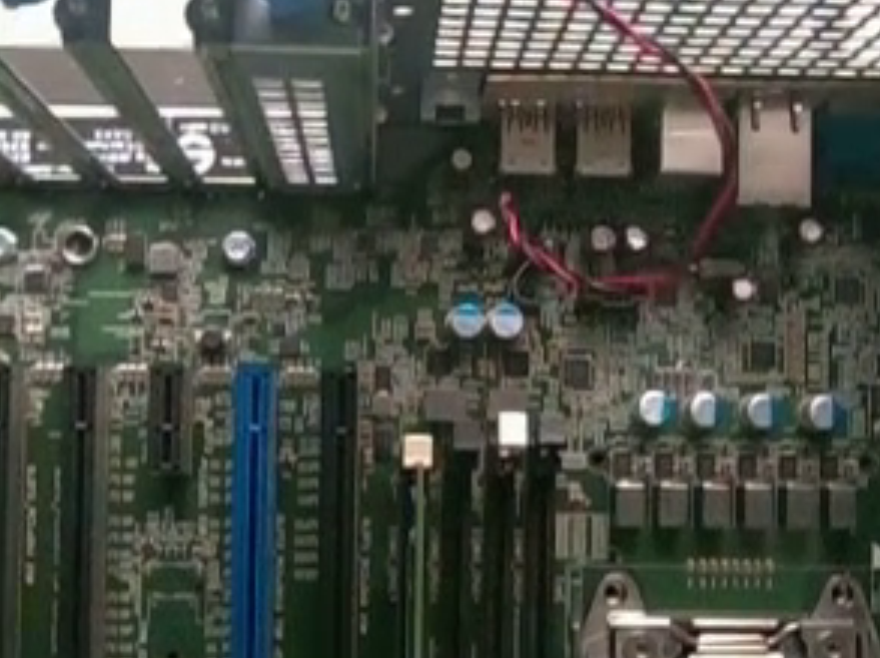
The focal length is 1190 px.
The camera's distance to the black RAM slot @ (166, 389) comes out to two hundred eighty-two millimetres.
